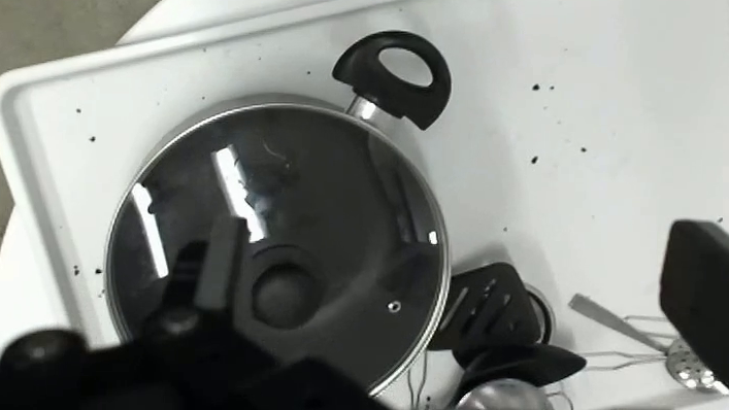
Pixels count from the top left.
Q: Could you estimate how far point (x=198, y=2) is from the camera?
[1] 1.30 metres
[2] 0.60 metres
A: 2
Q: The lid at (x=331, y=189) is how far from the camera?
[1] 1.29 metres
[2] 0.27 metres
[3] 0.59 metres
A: 3
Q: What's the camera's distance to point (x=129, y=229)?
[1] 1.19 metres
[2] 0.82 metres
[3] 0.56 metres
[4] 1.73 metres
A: 3
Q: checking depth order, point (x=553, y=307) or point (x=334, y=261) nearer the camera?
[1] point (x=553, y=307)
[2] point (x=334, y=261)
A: 2
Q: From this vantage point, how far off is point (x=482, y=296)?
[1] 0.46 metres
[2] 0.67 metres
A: 2
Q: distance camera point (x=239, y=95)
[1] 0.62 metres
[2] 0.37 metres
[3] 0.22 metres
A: 1
